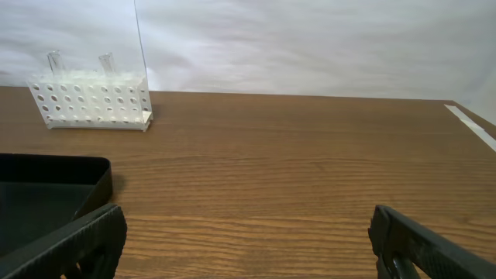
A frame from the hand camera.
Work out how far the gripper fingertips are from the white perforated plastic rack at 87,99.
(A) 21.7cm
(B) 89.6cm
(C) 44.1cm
C
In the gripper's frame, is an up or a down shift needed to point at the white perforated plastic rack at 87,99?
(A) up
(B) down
B
